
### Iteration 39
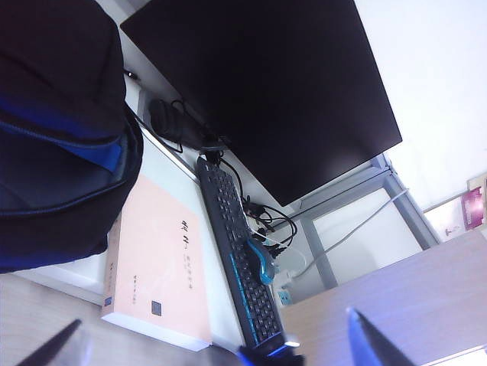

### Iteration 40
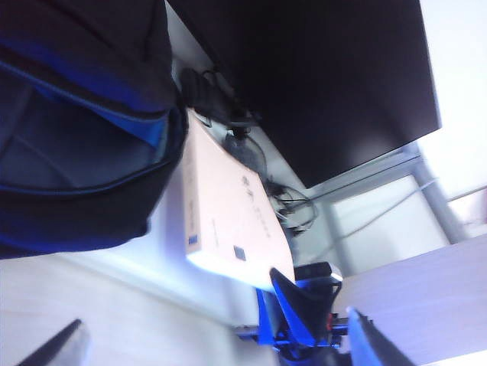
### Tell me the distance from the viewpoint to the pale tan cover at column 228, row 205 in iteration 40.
The picture puts the pale tan cover at column 228, row 205 in iteration 40 at a depth of 39.0 cm.


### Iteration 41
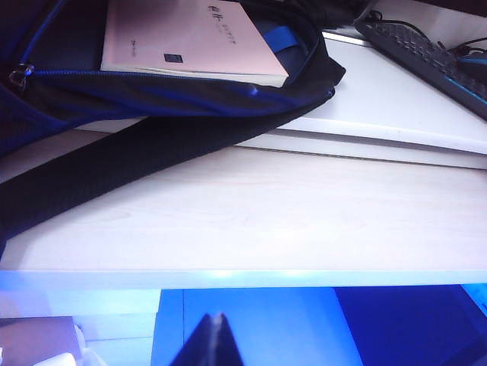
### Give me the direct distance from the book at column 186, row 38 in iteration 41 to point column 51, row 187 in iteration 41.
The segment joining the book at column 186, row 38 in iteration 41 and point column 51, row 187 in iteration 41 has a length of 18.4 cm.

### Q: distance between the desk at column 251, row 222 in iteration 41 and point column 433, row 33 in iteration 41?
In the real scene, the desk at column 251, row 222 in iteration 41 and point column 433, row 33 in iteration 41 are separated by 75.3 cm, point to point.

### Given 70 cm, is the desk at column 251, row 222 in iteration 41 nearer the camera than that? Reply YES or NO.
YES

